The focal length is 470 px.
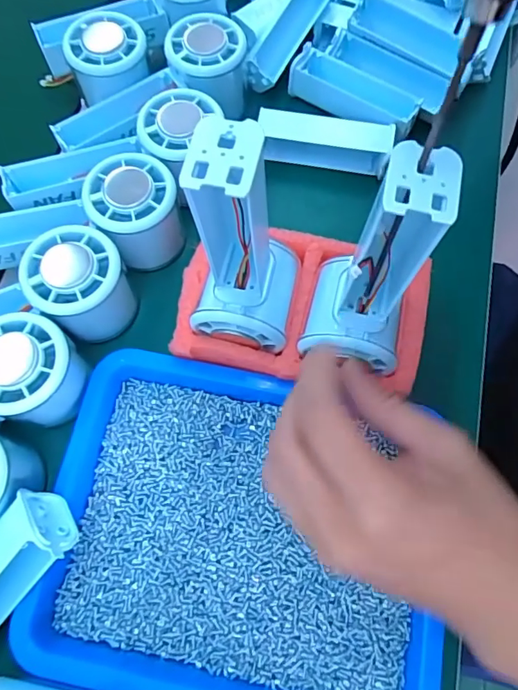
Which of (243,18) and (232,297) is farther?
(243,18)

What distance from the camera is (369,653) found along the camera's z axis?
246mm

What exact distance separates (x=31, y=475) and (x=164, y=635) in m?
0.12

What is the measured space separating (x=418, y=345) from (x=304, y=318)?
0.220 feet

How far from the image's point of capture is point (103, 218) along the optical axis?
0.924ft

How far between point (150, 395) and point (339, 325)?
0.415ft

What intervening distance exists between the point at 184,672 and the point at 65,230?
9.94 inches

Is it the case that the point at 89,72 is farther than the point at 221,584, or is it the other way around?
the point at 89,72

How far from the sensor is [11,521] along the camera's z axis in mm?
234

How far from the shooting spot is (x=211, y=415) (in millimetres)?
292

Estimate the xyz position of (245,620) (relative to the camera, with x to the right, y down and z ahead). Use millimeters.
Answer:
(-7, 149, 254)

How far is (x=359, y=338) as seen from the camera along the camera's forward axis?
0.810 feet

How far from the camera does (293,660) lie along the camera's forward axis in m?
0.25

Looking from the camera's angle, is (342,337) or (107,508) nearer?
(342,337)

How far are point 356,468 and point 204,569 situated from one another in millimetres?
145

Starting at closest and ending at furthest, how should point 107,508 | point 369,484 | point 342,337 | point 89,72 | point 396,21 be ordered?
point 369,484 → point 342,337 → point 107,508 → point 89,72 → point 396,21

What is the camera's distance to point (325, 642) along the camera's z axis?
249 mm

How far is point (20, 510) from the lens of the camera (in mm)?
235

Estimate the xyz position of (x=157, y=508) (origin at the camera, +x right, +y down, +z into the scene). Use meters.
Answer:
(-0.060, 0.097, 0.277)

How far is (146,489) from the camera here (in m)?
0.28

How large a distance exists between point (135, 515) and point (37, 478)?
6.1cm

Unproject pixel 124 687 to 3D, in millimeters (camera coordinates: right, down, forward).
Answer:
(-67, 170, 233)

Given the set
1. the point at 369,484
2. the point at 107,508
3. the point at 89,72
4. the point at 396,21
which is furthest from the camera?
the point at 396,21
